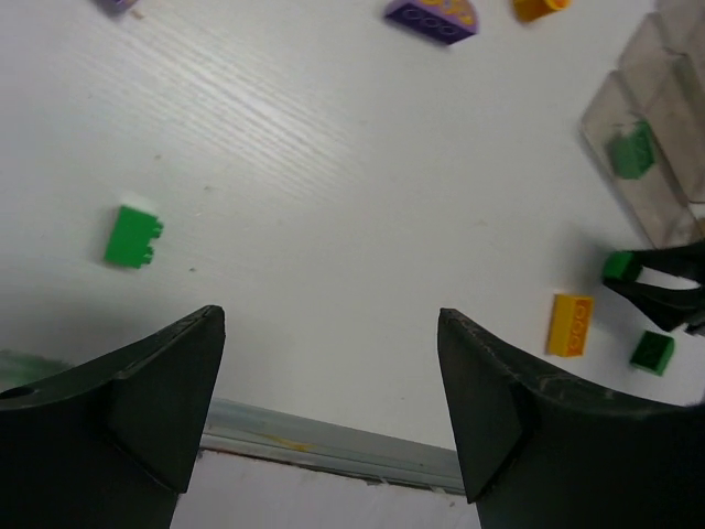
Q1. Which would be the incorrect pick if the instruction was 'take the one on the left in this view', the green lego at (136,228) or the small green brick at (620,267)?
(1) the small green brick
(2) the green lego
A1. 1

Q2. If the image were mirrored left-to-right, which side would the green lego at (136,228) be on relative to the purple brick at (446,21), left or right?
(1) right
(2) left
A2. 1

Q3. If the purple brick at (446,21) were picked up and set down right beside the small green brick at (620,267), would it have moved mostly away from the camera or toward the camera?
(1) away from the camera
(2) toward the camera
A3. 1

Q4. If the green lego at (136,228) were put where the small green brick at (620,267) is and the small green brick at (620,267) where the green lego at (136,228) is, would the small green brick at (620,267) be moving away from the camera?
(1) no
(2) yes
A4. 1

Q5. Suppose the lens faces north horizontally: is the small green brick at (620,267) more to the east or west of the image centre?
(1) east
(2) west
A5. 1

